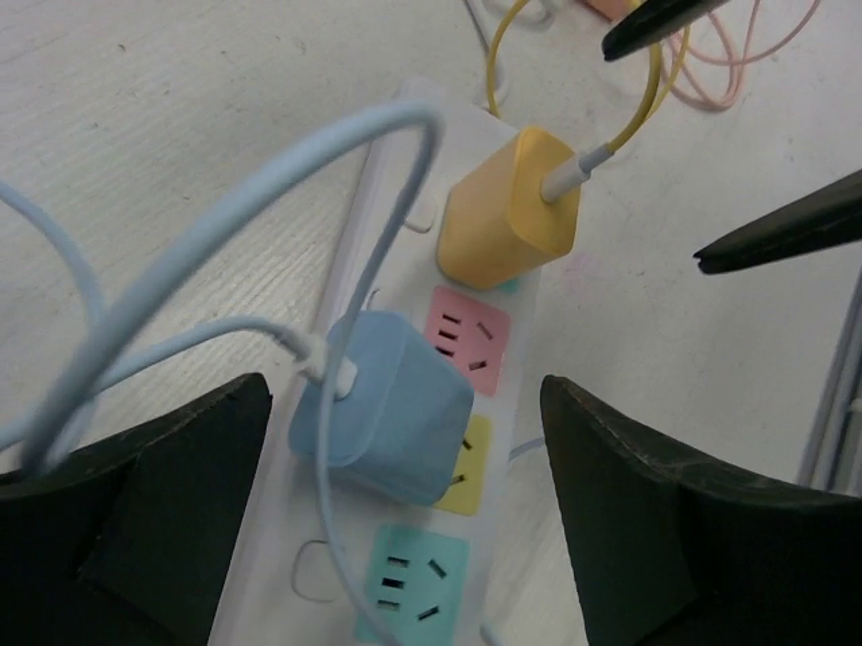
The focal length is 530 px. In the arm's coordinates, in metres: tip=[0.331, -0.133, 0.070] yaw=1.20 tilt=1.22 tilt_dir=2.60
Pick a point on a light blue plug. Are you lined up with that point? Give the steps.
Light blue plug: pixel (399, 424)
Spot straight below the gripper: (402, 387)
Error right in the image ~ -0.004 m
Error up in the image ~ -0.011 m
Image right, in the arm's axes = (cos(yaw), sin(yaw)) = (cos(1.20), sin(1.20)) = (0.362, 0.932)
Image up, in the arm's axes = (-sin(yaw), cos(yaw)) = (-0.932, 0.362)
Move = error right * image right + error up * image up = -0.004 * (0.362, 0.932) + (-0.011) * (-0.932, 0.362) = (0.009, -0.008) m
New position = tip + move = (0.331, -0.133) + (0.009, -0.008) = (0.340, -0.141) m
Length of the move = sqrt(0.009**2 + (-0.008)**2) = 0.012 m
Lined up (within 0.02 m)? 0.012 < 0.02, so yes
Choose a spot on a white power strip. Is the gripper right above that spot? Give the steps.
White power strip: pixel (279, 561)
Spot straight below the gripper: (402, 387)
Error right in the image ~ -0.026 m
Error up in the image ~ -0.047 m
Image right, in the arm's axes = (cos(yaw), sin(yaw)) = (cos(1.20), sin(1.20)) = (0.362, 0.932)
Image up, in the arm's axes = (-sin(yaw), cos(yaw)) = (-0.932, 0.362)
Move = error right * image right + error up * image up = -0.026 * (0.362, 0.932) + (-0.047) * (-0.932, 0.362) = (0.034, -0.041) m
New position = tip + move = (0.331, -0.133) + (0.034, -0.041) = (0.365, -0.174) m
Length of the move = sqrt(0.034**2 + (-0.041)**2) = 0.053 m
Lined up (within 0.02 m)? 0.053 >= 0.02, so no
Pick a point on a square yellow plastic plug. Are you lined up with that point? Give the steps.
Square yellow plastic plug: pixel (501, 232)
Spot straight below the gripper: (402, 387)
Error right in the image ~ 0.027 m
Error up in the image ~ 0.048 m
Image right, in the arm's axes = (cos(yaw), sin(yaw)) = (cos(1.20), sin(1.20)) = (0.362, 0.932)
Image up, in the arm's axes = (-sin(yaw), cos(yaw)) = (-0.932, 0.362)
Move = error right * image right + error up * image up = 0.027 * (0.362, 0.932) + 0.048 * (-0.932, 0.362) = (-0.035, 0.043) m
New position = tip + move = (0.331, -0.133) + (-0.035, 0.043) = (0.296, -0.090) m
Length of the move = sqrt((-0.035)**2 + 0.043**2) = 0.055 m
Lined up (within 0.02 m)? 0.055 >= 0.02, so no
